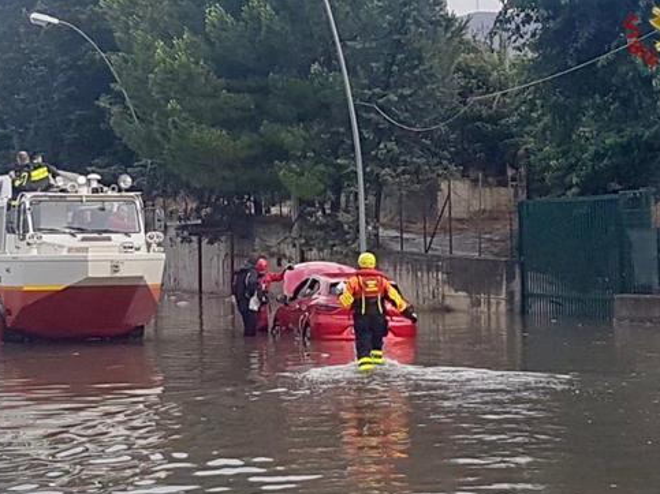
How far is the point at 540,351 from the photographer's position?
888 inches

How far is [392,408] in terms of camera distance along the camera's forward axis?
15.2 metres

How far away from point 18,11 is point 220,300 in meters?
29.1

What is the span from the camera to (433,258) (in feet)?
116

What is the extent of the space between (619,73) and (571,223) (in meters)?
4.07

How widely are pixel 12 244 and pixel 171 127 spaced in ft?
49.4

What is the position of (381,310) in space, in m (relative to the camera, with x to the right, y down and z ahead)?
(0.63, 0.77, 18.04)

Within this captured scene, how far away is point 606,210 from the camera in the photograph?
30107 mm

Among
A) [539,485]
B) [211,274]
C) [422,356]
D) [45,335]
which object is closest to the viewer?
[539,485]

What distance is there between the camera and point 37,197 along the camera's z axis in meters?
25.8

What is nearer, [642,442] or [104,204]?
[642,442]

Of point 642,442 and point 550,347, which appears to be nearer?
point 642,442

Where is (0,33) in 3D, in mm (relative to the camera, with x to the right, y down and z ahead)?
(-14901, -9677, 66942)

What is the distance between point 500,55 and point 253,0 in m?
10.3

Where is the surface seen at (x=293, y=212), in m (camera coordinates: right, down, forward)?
(-1.04, -0.98, 41.65)

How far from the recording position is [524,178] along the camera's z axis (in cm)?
4047

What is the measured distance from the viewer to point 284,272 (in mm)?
27145

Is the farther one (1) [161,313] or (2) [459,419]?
(1) [161,313]

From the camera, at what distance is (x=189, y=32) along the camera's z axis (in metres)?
41.0

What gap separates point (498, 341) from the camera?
24.8 m

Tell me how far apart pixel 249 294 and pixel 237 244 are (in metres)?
19.3

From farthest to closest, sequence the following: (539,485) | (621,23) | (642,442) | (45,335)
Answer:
1. (621,23)
2. (45,335)
3. (642,442)
4. (539,485)

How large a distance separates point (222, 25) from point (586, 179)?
10.9m
